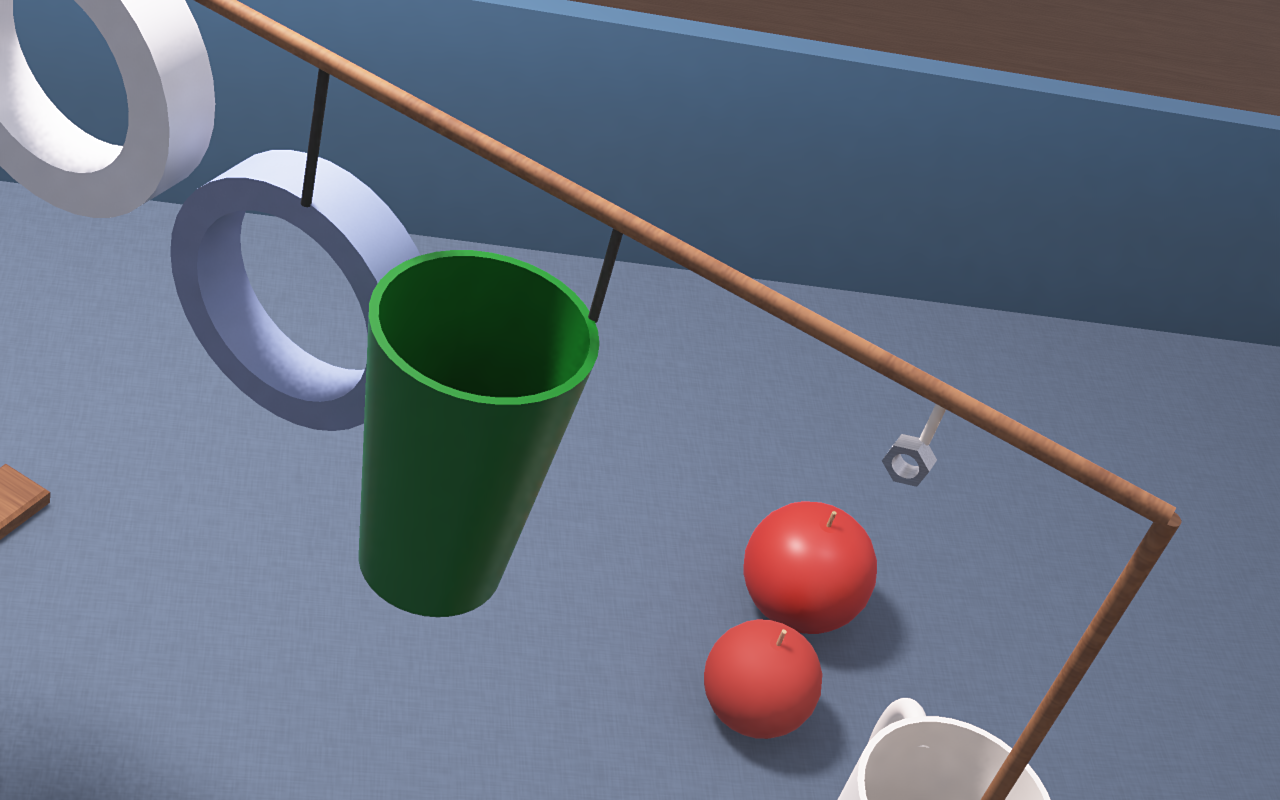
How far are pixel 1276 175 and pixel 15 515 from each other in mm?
942

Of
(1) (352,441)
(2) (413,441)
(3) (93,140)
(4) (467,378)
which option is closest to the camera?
(2) (413,441)

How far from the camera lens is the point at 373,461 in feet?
1.831

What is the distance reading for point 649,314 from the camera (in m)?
1.148

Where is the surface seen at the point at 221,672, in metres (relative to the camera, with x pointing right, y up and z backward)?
(-0.204, -0.133, -0.864)

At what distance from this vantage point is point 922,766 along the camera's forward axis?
32.29 inches

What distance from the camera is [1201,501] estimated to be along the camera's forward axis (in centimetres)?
114.1

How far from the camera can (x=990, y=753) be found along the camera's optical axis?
802 mm

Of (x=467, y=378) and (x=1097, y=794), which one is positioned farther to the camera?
(x=1097, y=794)

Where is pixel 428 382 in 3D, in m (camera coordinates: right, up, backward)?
(-0.062, 0.005, -0.517)

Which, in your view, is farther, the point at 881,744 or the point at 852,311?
the point at 852,311

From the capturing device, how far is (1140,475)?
3.758 feet

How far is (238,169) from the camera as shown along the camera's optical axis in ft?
2.010

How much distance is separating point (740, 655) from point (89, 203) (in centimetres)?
39.8

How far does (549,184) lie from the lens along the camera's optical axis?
1.751ft

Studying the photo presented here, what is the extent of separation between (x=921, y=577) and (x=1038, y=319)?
0.295m

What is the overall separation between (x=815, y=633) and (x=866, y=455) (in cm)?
17.3

